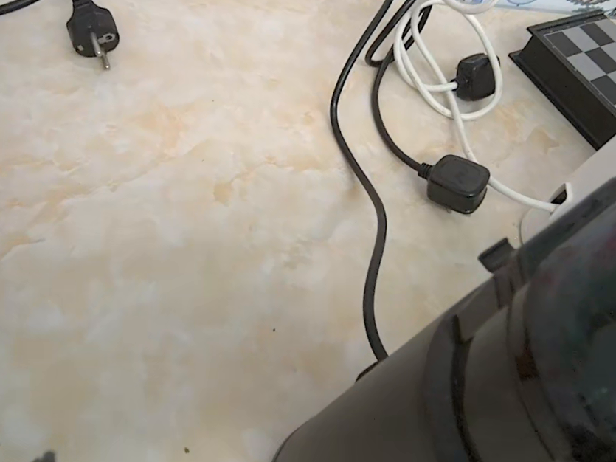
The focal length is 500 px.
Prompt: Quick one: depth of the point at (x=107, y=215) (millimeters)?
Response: Approx. 336 mm

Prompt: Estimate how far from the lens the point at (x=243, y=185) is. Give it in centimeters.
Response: Approx. 38 cm

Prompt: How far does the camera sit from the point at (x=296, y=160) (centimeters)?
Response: Approx. 41 cm

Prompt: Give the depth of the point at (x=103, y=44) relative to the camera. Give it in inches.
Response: Approx. 15 in

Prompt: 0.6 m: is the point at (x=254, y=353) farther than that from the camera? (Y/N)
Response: N

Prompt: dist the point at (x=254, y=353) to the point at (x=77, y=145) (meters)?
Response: Approx. 0.19 m

